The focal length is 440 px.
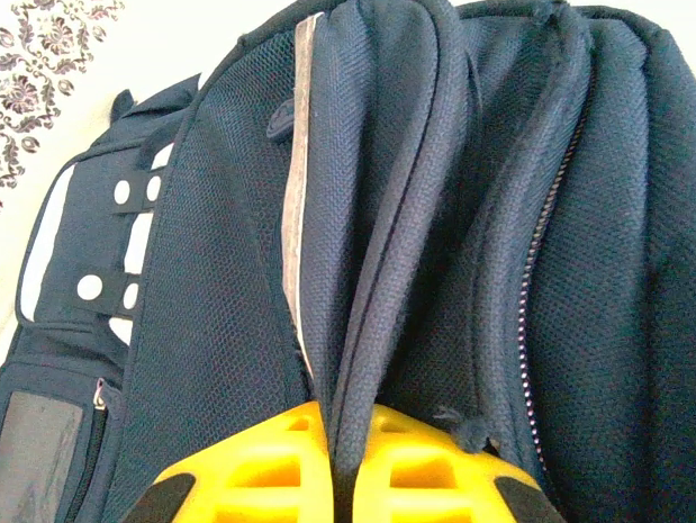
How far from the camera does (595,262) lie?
8.1 cm

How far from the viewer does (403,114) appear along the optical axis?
0.083m

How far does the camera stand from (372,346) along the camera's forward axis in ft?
0.229

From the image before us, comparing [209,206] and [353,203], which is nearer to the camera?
[353,203]

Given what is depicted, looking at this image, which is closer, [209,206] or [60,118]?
[209,206]

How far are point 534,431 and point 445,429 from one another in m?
0.017

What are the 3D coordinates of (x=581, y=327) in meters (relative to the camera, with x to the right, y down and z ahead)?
(0.042, 0.012, 0.080)

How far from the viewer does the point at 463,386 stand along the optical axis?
0.246 feet

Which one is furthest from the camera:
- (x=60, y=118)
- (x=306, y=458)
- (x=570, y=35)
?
(x=60, y=118)

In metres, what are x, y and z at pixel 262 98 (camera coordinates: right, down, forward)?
(-0.024, -0.045, 0.123)

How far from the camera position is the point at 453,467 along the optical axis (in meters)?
0.067

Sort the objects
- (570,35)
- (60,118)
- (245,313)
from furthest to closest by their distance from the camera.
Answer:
1. (60,118)
2. (245,313)
3. (570,35)

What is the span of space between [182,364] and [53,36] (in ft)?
1.246

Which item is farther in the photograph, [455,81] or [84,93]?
[84,93]

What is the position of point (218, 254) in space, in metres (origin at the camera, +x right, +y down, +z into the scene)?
(-0.037, -0.002, 0.126)

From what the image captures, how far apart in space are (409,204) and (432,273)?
0.017 meters

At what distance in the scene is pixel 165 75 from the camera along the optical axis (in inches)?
16.56

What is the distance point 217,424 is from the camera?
4.56 inches

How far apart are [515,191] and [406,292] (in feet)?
0.087

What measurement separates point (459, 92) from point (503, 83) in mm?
24

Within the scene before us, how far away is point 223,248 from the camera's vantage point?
0.126 metres

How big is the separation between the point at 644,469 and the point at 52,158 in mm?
464

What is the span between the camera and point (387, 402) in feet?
0.281
